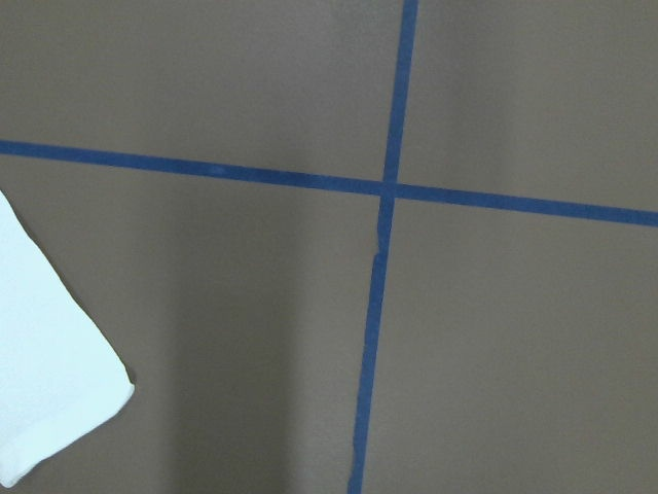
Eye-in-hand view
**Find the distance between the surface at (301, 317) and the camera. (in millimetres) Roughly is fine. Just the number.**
334

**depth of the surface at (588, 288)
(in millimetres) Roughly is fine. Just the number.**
328

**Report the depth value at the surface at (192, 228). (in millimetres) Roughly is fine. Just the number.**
335

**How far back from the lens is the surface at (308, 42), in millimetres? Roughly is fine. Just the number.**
328

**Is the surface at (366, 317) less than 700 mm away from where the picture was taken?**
yes

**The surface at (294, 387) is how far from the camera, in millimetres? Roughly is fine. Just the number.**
336

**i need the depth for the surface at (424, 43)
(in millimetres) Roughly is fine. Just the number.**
325

